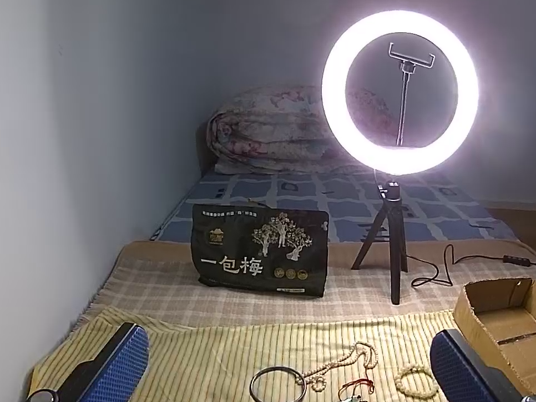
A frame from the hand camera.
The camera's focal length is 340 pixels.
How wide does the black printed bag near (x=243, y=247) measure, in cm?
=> 14.2 centimeters
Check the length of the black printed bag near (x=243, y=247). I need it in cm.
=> 23.6 centimeters
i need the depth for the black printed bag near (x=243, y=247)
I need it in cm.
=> 57.3 centimeters
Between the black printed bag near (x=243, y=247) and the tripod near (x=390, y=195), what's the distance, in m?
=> 0.262 meters
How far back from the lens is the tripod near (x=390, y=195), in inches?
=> 21.7 inches
